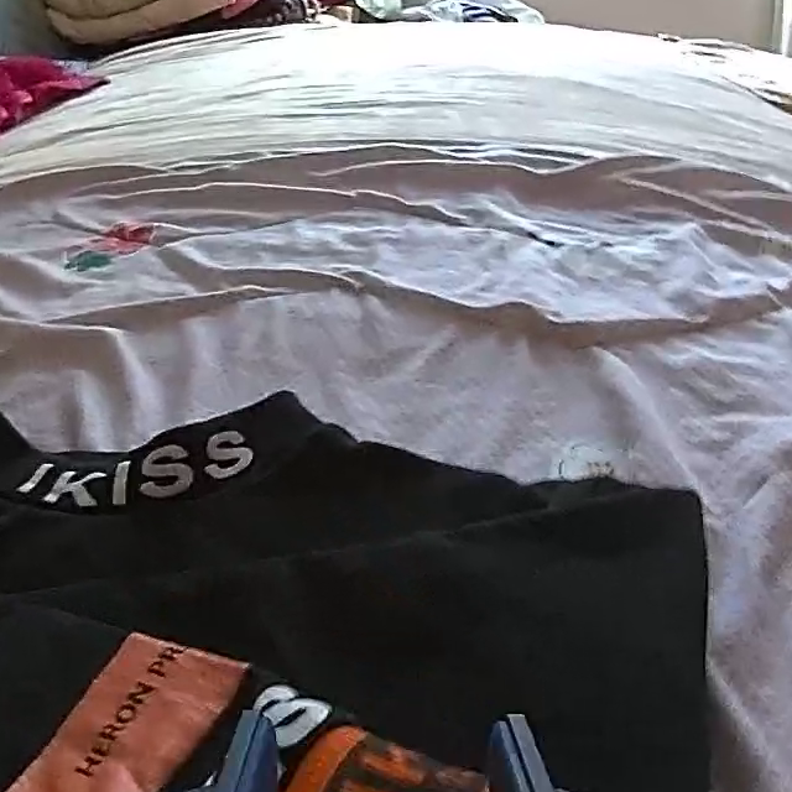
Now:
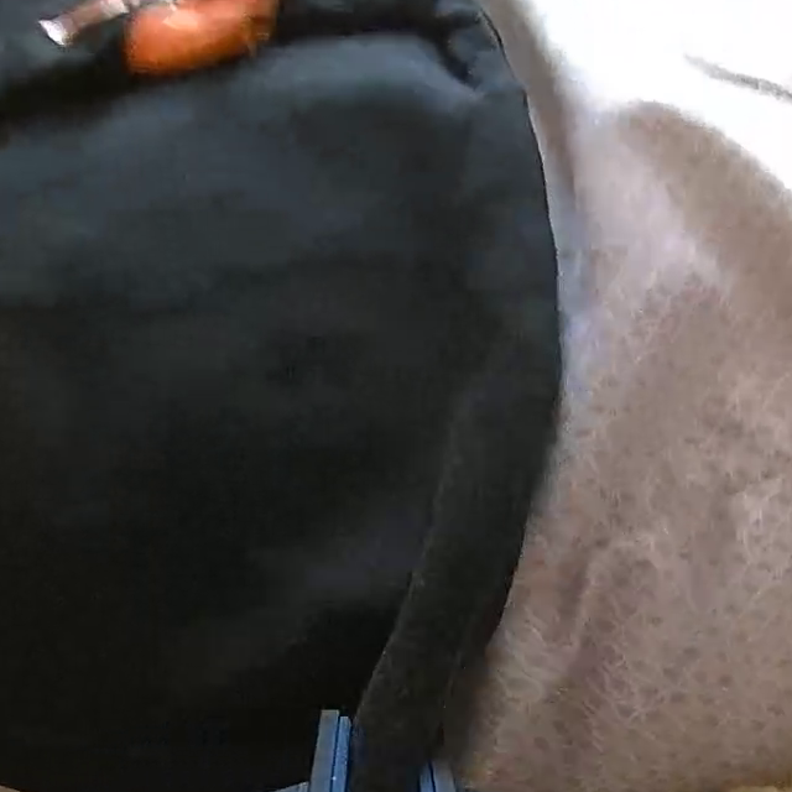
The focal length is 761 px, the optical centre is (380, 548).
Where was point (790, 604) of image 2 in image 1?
out of view
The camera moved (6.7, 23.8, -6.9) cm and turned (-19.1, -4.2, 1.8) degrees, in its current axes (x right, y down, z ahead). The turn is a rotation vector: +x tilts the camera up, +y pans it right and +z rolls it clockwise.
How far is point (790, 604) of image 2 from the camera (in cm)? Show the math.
In image 1: out of view, so can't triangulate
Depth ≈ 12.4 cm
